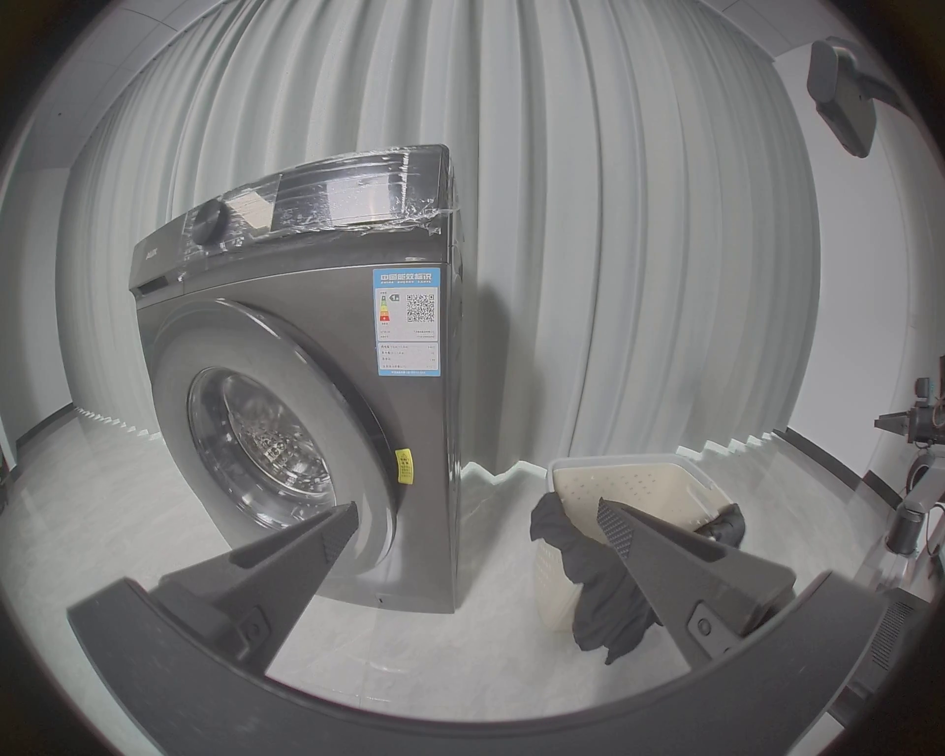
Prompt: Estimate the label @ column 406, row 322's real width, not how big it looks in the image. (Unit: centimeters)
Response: 6.7 centimeters.

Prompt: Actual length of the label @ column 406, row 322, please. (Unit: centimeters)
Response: 10.9 centimeters.

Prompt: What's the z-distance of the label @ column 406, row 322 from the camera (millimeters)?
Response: 249 millimeters.

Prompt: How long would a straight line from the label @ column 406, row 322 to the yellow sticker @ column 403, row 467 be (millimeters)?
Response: 179 millimeters.

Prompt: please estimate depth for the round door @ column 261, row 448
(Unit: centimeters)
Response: 40.7 centimeters.

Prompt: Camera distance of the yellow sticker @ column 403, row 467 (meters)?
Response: 0.307 meters.

